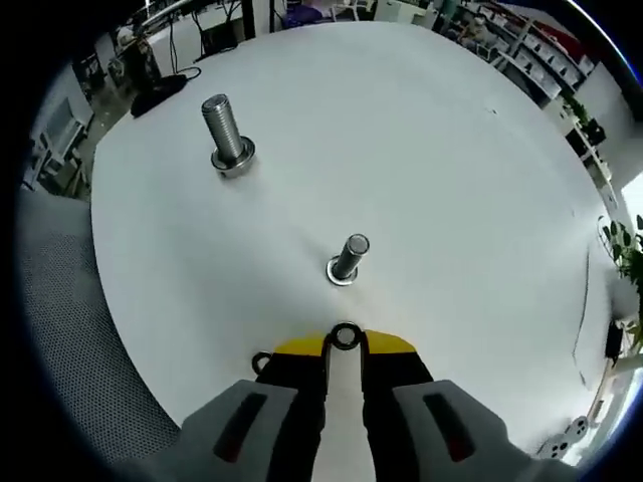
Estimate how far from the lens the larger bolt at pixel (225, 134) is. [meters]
The camera is 0.117 m from the larger bolt at pixel (225, 134).
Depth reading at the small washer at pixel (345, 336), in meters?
Close to 0.121 m.
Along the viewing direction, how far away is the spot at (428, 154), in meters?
Approximately 0.181 m.
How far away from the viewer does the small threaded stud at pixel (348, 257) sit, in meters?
It's 0.088 m away.
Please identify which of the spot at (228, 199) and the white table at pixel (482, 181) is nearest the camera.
The nearer one is the spot at (228, 199).
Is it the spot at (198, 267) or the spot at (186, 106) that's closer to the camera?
The spot at (198, 267) is nearer the lens.
